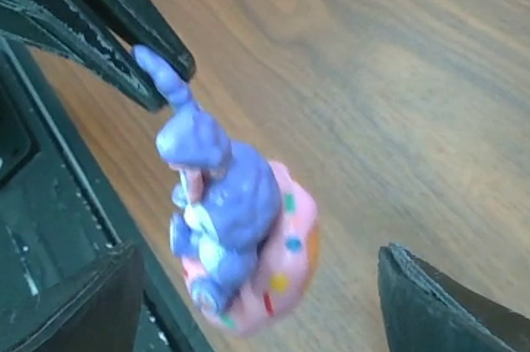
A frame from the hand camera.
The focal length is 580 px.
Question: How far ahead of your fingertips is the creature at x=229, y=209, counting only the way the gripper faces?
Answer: About 0.6 inches along the axis.

